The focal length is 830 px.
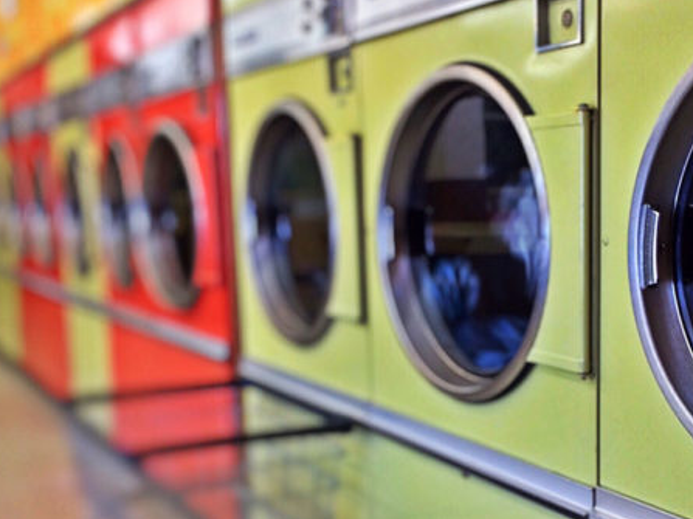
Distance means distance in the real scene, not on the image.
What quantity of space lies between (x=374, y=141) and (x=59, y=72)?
3092 mm

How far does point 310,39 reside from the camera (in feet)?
7.06

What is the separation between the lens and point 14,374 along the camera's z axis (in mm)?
5942

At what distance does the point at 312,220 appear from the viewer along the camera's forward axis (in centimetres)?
242

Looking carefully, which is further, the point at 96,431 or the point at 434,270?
the point at 96,431

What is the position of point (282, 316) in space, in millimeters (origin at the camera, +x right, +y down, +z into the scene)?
(-188, 171, 2510)

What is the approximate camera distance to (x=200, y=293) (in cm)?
294

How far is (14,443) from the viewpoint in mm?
4333

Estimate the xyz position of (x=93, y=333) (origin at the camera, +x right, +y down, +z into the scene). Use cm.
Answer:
(-123, 36, 419)

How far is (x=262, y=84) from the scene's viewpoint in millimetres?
2448

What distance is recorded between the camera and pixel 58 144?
4523 mm

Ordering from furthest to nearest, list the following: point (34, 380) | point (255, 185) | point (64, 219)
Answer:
point (34, 380) → point (64, 219) → point (255, 185)

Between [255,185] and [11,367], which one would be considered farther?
[11,367]

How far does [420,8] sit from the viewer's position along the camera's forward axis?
5.56 ft

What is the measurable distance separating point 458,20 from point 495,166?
0.30m

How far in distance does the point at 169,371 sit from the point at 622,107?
239 cm

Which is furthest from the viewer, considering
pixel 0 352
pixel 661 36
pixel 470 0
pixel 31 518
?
pixel 0 352

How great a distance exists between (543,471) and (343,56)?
42.9 inches

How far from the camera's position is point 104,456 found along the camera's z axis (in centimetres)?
369

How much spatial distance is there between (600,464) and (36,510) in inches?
107

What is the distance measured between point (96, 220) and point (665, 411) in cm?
315

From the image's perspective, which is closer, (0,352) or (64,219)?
(64,219)

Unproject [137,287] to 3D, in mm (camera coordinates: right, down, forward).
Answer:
(-862, 114, 3528)
